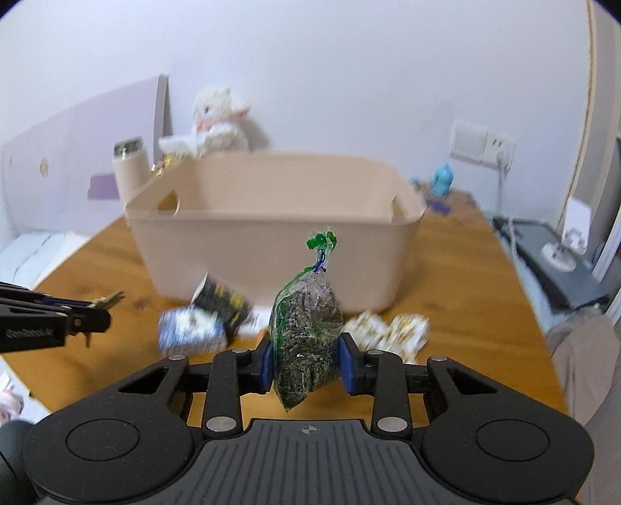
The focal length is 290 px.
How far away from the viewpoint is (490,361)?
0.249 m

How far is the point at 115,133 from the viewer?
0.686 meters

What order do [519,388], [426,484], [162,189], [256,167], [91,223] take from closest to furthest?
[426,484] → [519,388] → [162,189] → [256,167] → [91,223]

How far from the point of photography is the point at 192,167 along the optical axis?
0.377 meters

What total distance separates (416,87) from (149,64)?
764 mm

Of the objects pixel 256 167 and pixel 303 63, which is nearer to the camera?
pixel 256 167

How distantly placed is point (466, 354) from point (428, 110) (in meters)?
0.575

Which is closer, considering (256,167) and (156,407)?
(156,407)

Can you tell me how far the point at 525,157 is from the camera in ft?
1.818

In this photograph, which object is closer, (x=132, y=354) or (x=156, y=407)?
(x=156, y=407)

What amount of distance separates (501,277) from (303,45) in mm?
650

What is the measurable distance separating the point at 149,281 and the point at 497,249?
0.549 m

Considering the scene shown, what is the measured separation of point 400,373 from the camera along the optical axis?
8.3 centimetres

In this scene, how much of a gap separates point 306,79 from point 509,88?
1.656ft

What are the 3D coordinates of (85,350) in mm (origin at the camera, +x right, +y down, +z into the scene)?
(-246, 86, 239)

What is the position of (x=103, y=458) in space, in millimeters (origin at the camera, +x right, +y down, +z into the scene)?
(-41, 37, 37)

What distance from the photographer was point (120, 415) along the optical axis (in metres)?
0.052

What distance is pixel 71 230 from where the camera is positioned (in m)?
0.932

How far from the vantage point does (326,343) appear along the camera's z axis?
0.124 meters

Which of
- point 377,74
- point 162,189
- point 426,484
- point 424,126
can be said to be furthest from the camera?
point 424,126

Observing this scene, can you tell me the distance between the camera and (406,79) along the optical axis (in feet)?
1.765

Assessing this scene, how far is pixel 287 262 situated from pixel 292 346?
0.131 metres

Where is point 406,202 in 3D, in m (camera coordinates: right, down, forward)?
(0.106, -0.078, 0.302)
